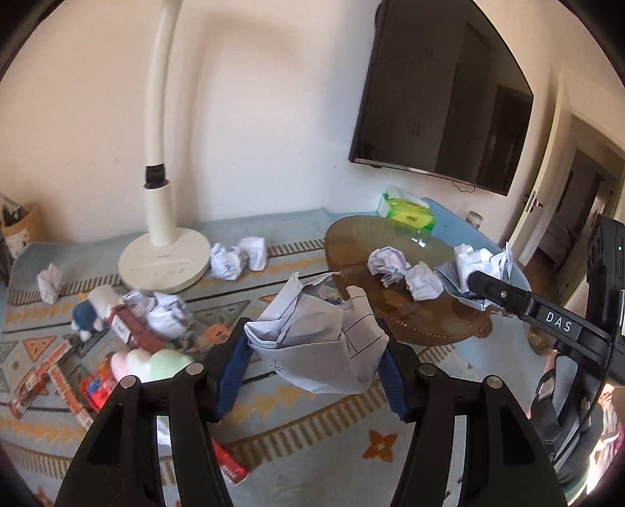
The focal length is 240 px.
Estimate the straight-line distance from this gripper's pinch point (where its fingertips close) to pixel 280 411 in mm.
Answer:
135

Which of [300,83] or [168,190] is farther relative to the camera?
[300,83]

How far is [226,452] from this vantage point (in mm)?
153

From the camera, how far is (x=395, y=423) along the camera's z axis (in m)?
0.199

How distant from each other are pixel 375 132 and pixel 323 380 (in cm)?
39.4

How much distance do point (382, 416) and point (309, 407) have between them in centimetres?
7.8

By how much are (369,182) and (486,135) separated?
42.4cm

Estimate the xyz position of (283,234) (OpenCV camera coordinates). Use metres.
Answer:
(-0.050, -0.048, 0.450)

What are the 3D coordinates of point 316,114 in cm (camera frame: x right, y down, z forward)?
(1.3, -27.9, 39.7)

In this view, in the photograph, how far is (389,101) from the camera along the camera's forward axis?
330 mm

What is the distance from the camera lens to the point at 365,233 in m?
0.408

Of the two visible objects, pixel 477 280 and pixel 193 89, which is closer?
pixel 477 280

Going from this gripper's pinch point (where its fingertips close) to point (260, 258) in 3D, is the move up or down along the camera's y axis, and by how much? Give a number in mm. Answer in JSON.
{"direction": "up", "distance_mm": 38}

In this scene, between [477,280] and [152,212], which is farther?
[152,212]

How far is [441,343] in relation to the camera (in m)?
0.230

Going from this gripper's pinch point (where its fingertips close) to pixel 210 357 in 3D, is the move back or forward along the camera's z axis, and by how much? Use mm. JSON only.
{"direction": "back", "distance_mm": 49}

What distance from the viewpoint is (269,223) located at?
1.540 ft

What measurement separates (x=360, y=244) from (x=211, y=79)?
37.9 cm

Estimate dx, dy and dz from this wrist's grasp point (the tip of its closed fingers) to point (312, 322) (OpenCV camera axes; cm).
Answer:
(0.1, -1.0, -3.7)

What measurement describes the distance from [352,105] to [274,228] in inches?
11.90

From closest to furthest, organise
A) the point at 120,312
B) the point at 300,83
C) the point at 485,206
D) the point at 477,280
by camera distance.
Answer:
the point at 477,280 → the point at 120,312 → the point at 300,83 → the point at 485,206

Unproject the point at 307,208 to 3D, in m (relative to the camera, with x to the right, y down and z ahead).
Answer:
(-0.005, -0.117, 0.527)

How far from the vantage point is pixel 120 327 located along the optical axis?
18.3 centimetres

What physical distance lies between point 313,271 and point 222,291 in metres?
0.145

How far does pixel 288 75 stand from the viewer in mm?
326

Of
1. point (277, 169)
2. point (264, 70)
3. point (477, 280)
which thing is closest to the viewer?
point (477, 280)

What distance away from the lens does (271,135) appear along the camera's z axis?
390 millimetres
